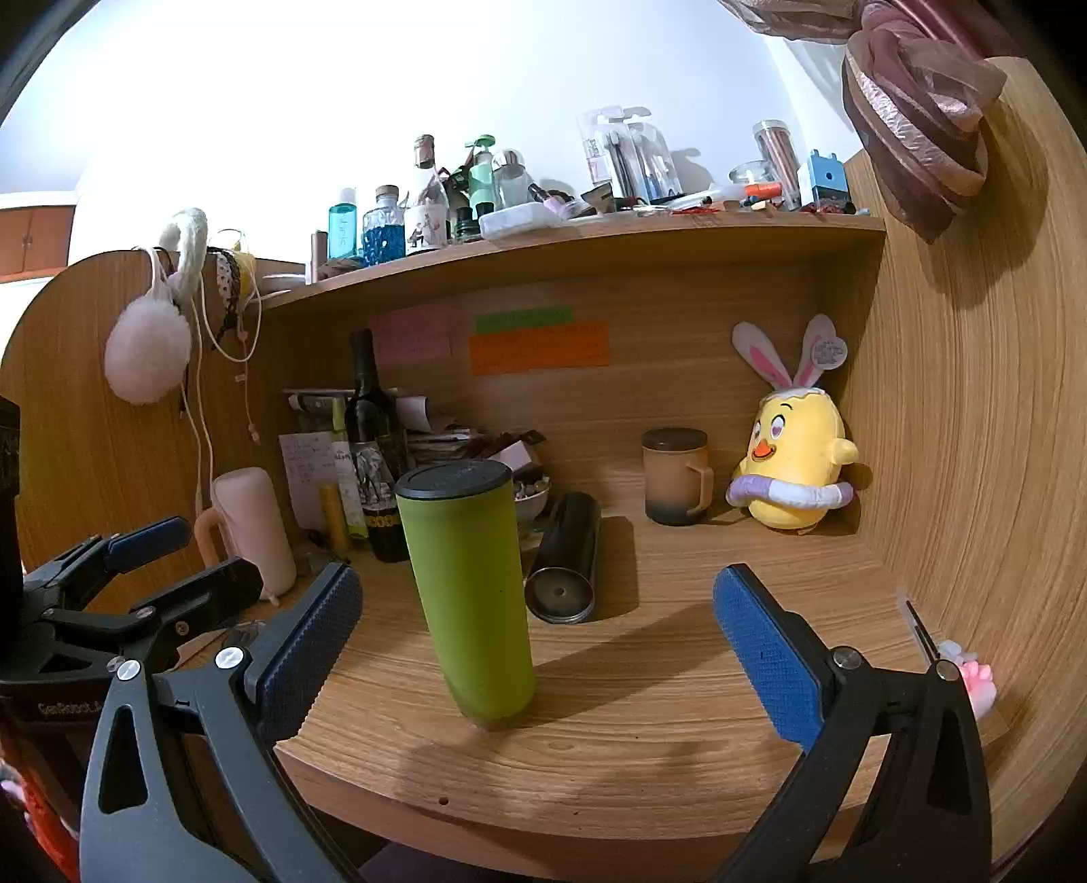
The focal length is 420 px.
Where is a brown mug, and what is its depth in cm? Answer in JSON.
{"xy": [676, 486], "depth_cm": 50.9}
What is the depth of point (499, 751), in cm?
22.5
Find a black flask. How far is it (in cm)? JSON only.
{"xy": [564, 556], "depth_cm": 37.7}
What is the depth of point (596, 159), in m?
0.465
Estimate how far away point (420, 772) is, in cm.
20.4
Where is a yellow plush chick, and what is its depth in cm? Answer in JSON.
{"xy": [794, 468], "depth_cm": 41.1}
